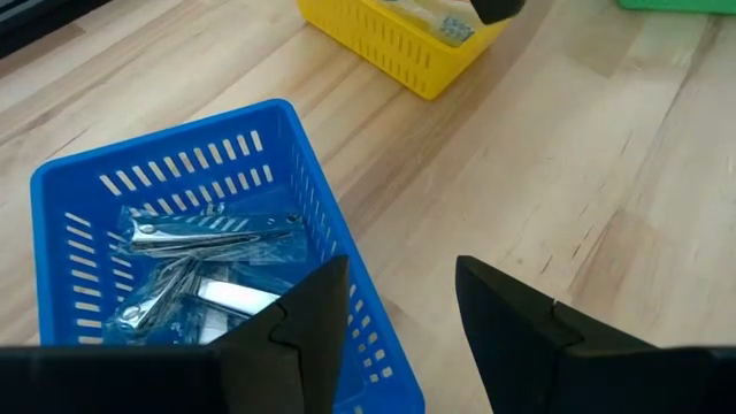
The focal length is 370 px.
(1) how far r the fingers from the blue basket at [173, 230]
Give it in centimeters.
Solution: 12.5
